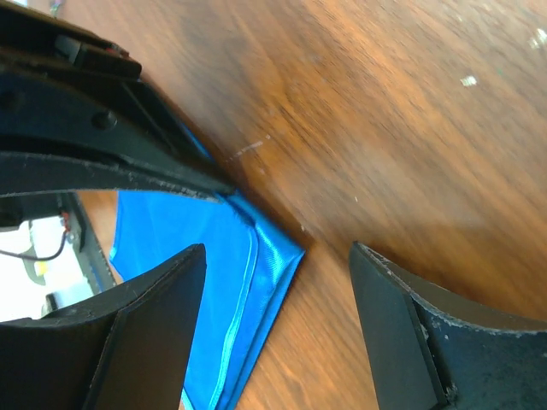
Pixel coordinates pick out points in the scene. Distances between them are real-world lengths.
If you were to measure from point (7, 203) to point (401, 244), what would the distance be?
0.572m

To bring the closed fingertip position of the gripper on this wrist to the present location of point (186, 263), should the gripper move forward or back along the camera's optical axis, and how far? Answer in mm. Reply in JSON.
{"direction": "back", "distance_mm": 31}

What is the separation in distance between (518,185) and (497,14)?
5.1 centimetres

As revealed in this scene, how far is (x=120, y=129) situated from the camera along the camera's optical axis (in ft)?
0.463

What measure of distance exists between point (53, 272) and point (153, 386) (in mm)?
883

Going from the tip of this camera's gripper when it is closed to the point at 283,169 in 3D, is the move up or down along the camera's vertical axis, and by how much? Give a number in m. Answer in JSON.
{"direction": "up", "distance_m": 0.039}

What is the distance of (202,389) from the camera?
275mm

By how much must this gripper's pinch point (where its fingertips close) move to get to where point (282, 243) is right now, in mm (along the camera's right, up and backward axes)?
(2, 1, -25)

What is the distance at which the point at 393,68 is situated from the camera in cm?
12.4

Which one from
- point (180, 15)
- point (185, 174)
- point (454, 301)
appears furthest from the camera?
point (180, 15)

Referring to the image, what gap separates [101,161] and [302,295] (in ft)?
0.393

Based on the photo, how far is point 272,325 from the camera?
0.667 feet

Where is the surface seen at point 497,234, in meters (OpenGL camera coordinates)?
(0.071, -0.008, -0.109)

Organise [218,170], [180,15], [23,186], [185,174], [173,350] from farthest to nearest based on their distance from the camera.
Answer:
[180,15]
[218,170]
[185,174]
[23,186]
[173,350]

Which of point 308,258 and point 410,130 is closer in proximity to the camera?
point 410,130

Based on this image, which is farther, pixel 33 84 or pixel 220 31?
pixel 220 31

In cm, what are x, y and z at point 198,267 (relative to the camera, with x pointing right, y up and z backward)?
(-3.3, -2.3, -13.5)

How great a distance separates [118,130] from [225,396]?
0.208m

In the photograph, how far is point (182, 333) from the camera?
114mm

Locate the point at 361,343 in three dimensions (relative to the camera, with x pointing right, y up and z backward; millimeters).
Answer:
(39, -64, -160)

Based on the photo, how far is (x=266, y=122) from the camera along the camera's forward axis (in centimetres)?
17.9

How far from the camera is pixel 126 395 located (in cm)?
7.6

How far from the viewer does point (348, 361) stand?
0.553 ft

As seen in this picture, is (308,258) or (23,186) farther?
(308,258)

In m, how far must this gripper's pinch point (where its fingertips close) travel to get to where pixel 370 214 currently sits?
0.043

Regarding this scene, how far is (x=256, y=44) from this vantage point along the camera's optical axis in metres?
0.173
